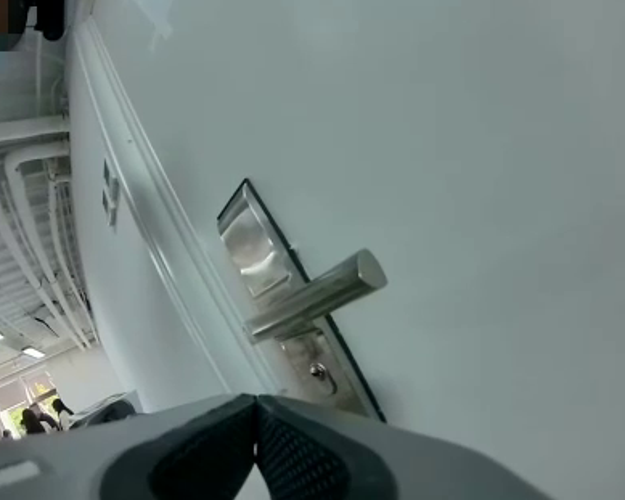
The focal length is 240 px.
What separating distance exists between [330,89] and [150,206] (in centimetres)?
30.7

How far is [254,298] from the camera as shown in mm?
241

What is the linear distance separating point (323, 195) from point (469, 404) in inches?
7.13

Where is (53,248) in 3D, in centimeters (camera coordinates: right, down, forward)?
(-199.2, -7.5, 124.9)

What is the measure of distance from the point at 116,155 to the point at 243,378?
1.450 feet

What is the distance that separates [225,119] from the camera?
208 millimetres

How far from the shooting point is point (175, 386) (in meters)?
0.543

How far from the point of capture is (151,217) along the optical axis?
0.318 meters

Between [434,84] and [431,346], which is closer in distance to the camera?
[434,84]

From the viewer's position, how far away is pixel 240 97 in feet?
0.628

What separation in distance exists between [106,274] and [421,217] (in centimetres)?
111.8

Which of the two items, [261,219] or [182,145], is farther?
[182,145]

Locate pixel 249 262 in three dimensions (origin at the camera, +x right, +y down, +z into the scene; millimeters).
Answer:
(-60, 12, 229)

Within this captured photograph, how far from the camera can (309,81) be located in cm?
15.7

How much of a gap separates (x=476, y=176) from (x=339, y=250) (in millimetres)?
97

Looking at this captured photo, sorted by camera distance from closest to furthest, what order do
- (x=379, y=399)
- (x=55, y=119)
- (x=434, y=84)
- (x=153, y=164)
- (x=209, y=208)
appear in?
(x=434, y=84) < (x=379, y=399) < (x=209, y=208) < (x=153, y=164) < (x=55, y=119)

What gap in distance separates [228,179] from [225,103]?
7.2 cm

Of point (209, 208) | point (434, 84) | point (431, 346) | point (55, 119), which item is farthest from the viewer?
point (55, 119)

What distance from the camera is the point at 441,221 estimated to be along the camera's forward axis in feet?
0.452

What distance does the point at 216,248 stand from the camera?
266mm

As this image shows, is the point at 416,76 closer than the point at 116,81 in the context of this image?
Yes

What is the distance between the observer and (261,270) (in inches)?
8.77

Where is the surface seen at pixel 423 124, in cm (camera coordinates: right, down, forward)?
(6.3, -7.0, 12.9)
